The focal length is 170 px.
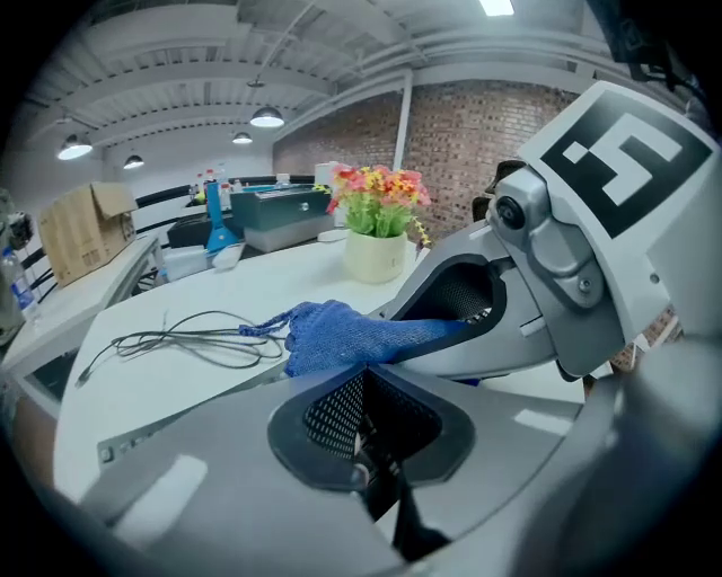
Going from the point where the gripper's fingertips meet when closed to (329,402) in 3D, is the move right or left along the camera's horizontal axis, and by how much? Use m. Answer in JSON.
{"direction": "left", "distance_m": 0.022}

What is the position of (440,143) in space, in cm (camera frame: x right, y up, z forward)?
(88.1, 161.5, 152.0)

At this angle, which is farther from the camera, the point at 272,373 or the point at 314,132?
the point at 314,132

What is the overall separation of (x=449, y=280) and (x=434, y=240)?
2140 mm

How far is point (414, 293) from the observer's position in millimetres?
119

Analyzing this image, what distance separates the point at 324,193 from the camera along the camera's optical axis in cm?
42.6

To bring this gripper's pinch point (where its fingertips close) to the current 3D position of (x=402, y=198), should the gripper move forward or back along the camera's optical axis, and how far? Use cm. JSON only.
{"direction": "forward", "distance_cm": 11.0}

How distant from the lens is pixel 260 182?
1038 mm

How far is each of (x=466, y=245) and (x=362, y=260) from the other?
188 millimetres

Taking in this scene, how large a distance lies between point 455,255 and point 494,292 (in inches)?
1.50

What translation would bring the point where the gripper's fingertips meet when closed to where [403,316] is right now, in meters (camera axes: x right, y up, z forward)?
(0.021, 0.031, 0.009)

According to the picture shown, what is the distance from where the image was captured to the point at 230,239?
1.226ft

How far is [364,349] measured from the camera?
0.321ft

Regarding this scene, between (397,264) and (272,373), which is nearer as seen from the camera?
(272,373)

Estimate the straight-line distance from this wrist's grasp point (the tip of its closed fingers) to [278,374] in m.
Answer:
0.073

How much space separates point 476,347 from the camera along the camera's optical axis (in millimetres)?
71

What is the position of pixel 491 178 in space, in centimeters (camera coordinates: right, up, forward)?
(129.1, 107.3, 131.7)

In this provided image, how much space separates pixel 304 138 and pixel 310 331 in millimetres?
4840

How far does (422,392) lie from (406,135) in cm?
255.0

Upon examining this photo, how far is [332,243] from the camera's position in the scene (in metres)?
0.429

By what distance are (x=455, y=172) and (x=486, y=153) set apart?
40.0cm

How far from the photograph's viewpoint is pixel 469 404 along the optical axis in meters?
0.051

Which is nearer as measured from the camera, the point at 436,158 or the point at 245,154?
the point at 436,158

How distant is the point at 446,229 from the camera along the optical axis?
73.06 inches

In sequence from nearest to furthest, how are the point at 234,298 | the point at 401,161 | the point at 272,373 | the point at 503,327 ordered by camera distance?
the point at 503,327 → the point at 272,373 → the point at 234,298 → the point at 401,161

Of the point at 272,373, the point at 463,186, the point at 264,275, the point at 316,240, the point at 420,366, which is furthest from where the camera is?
the point at 463,186

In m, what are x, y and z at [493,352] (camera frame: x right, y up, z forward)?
(0.060, -0.031, 0.065)
